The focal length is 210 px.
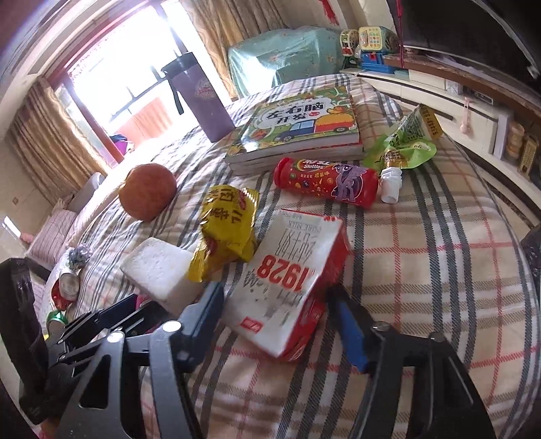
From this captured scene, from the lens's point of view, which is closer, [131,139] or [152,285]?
[152,285]

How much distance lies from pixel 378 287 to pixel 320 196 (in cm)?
9.0

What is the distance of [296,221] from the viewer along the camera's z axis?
131 millimetres

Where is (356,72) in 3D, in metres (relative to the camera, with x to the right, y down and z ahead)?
(0.554, -1.093, 1.028)

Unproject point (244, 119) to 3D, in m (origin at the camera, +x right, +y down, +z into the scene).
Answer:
(-0.061, -0.226, 0.372)

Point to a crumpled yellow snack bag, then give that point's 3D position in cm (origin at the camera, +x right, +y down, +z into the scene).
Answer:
(226, 233), at (-2.9, 0.1, 12.3)

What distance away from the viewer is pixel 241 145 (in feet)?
0.798

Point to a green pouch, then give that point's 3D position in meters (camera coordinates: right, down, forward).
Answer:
(405, 148), at (0.110, -0.070, 0.140)

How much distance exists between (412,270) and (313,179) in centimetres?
10.1

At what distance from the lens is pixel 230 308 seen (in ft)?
0.364

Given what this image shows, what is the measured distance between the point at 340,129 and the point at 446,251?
154 millimetres

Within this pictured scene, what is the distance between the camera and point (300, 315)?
95mm

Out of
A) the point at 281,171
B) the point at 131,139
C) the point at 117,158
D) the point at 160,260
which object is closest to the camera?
the point at 160,260

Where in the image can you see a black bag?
(20, 320)

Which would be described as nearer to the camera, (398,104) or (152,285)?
(152,285)

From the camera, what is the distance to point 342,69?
1.161 meters

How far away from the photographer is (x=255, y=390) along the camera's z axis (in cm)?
9.7

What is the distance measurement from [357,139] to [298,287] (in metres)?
0.158

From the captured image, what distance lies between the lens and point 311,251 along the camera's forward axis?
11.3 cm

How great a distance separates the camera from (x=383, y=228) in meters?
0.135
